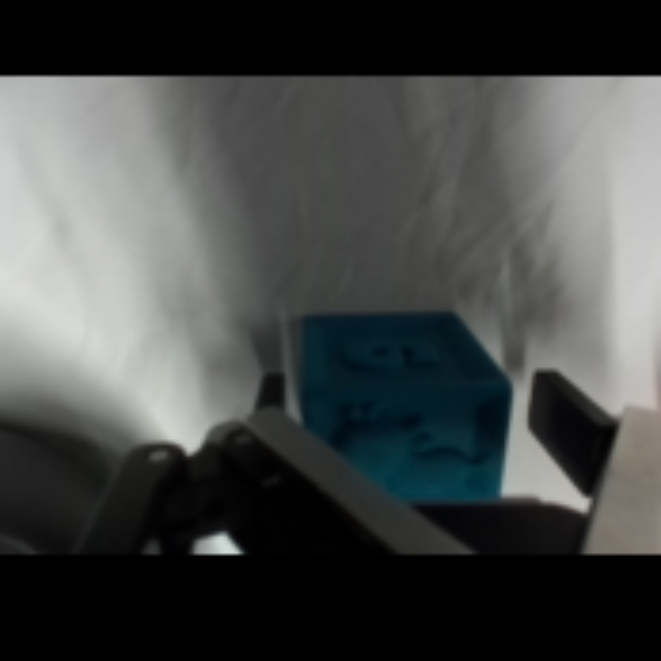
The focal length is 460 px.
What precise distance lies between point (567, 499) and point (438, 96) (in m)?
0.167

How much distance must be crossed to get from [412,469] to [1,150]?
0.159 m

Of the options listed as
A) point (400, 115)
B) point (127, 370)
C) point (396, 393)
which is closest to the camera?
point (396, 393)

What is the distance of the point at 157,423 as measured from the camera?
0.580 feet

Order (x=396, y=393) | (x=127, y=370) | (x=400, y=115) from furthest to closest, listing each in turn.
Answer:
(x=127, y=370), (x=400, y=115), (x=396, y=393)

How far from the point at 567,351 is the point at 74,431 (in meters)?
0.190

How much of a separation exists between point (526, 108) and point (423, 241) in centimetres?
5.1

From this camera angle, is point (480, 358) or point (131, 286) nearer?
point (480, 358)

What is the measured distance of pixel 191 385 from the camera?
0.172m

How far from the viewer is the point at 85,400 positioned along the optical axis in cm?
17.2

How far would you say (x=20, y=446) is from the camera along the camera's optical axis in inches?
6.22

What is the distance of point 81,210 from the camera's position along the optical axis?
0.490 feet

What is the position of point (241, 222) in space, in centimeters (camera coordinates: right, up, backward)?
(-3.0, 3.6, -15.3)

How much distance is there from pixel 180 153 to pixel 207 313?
5.4cm

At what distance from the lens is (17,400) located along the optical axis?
6.74 inches

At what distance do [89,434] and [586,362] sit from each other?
0.631 ft

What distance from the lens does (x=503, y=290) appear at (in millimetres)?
164

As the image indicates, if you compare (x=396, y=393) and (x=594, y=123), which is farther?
(x=594, y=123)

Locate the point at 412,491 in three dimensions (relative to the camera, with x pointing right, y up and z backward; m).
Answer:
(0.022, -0.045, -0.128)

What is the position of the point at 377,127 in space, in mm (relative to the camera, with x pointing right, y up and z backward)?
(15, 65, -145)

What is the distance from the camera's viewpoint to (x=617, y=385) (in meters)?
0.179

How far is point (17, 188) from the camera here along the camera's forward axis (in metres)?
0.146
